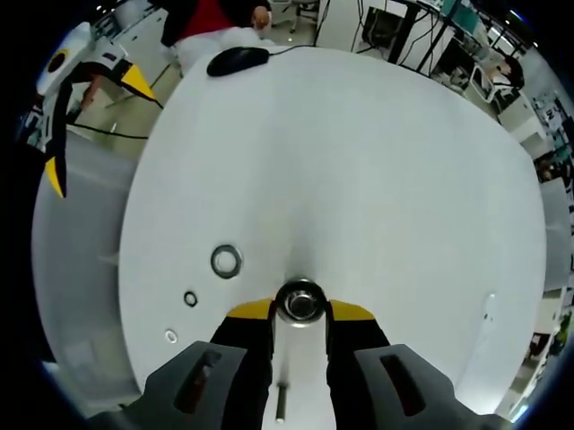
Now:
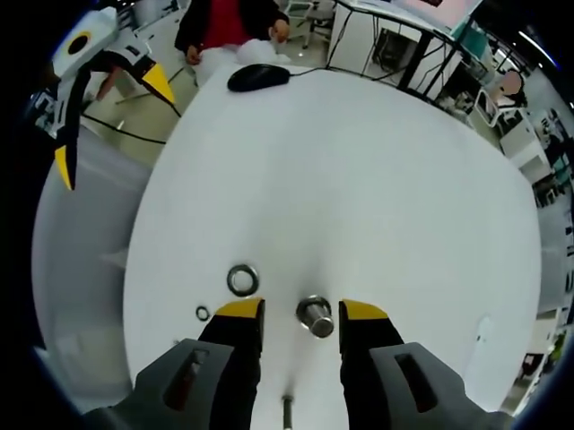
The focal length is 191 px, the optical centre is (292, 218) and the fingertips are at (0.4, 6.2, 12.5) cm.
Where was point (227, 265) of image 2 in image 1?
[211, 247]
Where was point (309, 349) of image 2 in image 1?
[300, 336]
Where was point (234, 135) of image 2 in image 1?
[216, 119]
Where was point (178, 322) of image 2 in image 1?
[170, 311]
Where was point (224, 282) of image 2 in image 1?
[209, 264]
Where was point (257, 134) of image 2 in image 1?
[239, 115]
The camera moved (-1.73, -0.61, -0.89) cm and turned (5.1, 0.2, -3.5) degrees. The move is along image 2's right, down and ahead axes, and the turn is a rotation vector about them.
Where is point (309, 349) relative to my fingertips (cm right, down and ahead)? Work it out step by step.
Match in image 1: (300, 336)
Lens distortion: too large to triangulate
Depth by eye ≈ 16.7 cm
Right of the camera ≈ 1.8 cm
Down from the camera ≈ 13.9 cm
From the fingertips = (right, down, depth) - fingertips = (1.8, 13.9, 16.7) - (0.4, 6.2, 12.5) = (1.4, 7.7, 4.2) cm
If I closed now, would that point be between the fingertips? no
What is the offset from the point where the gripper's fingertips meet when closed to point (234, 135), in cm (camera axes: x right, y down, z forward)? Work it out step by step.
Match in image 1: (216, 119)
Lens distortion: too large to triangulate
Depth by eye ≈ 23.8 cm
Right of the camera ≈ -8.1 cm
Down from the camera ≈ -11.6 cm
From the fingertips = (right, down, depth) - fingertips = (-8.1, -11.6, 23.8) - (0.4, 6.2, 12.5) = (-8.5, -17.8, 11.3) cm
If I closed now, would that point be between the fingertips? no
